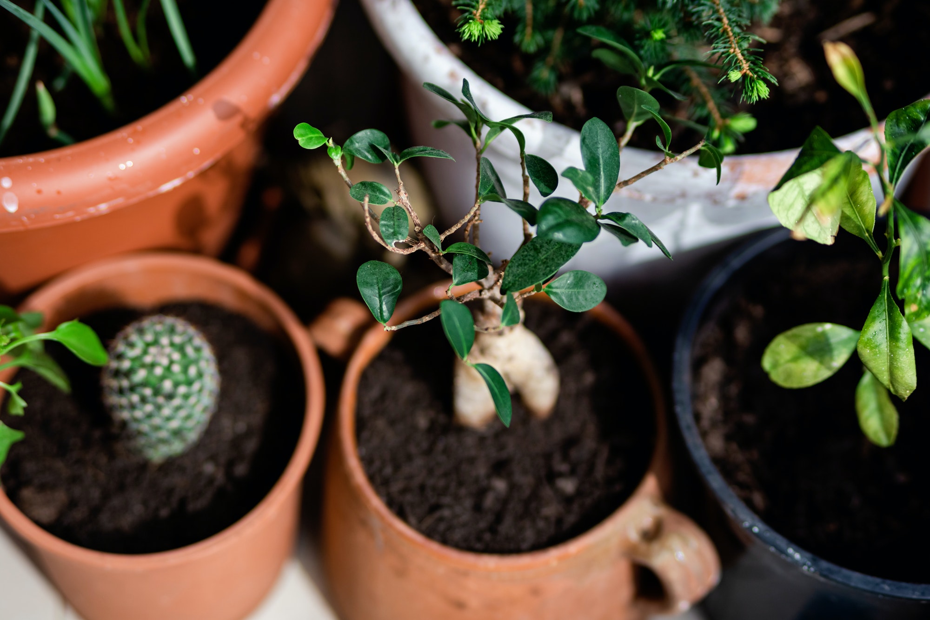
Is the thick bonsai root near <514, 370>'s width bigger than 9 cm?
nope
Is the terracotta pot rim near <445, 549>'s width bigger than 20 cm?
nope
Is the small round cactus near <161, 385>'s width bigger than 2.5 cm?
yep
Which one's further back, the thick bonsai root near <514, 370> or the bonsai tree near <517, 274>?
thick bonsai root
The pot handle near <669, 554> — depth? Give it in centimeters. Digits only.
41.8
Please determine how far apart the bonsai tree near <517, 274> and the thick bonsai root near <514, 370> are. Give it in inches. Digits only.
4.0
